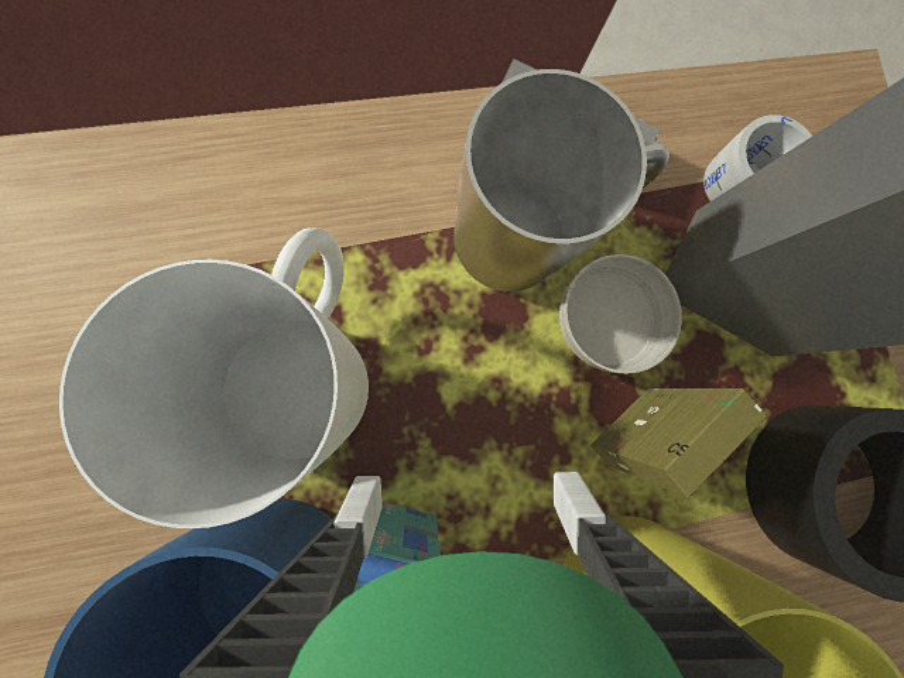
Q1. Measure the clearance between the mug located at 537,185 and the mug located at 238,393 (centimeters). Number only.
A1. 6

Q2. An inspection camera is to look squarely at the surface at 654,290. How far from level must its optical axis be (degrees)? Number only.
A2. 13

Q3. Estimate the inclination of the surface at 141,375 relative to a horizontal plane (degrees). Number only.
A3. 89

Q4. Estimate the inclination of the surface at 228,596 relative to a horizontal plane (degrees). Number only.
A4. 0

